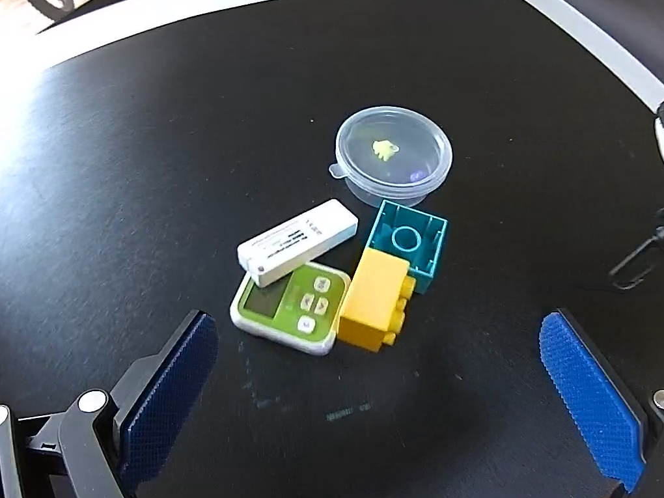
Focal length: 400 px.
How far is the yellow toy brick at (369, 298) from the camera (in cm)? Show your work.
Physical size ≈ 2.3 cm
Opposite edges: (347, 291), (404, 311)
Size in pixels = √((404 − 347)² + (311 − 291)²) = 60 px
Distance = focal length × physical size / size in pixels = 400 × 2.3 / 60 = 15.3 cm
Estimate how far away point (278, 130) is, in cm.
23.4
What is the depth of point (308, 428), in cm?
14.2
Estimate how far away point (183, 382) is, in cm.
8.6
